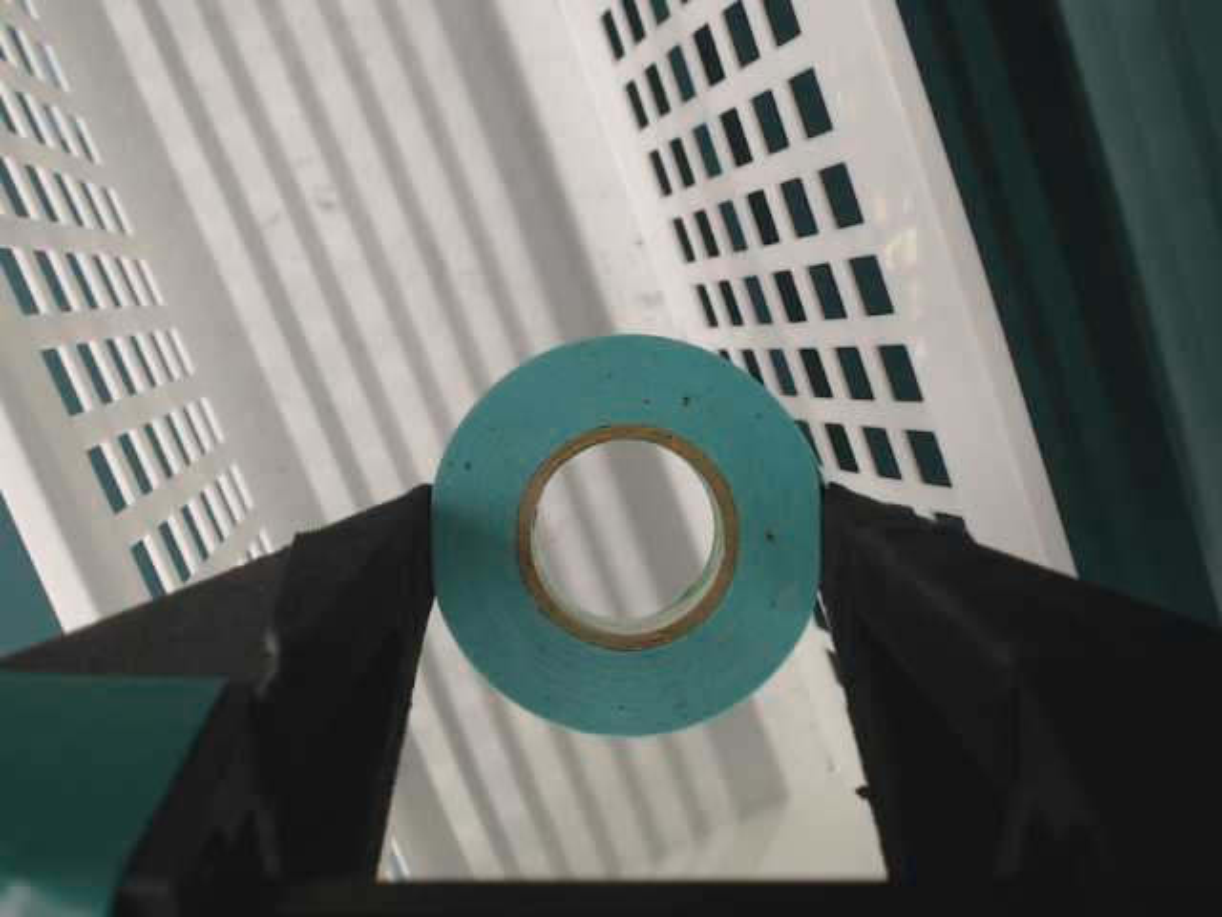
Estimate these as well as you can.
Determine the physical width of the tape @ [659, 673]. 4.7 cm
The tape @ [659, 673] — depth? 15.5 cm
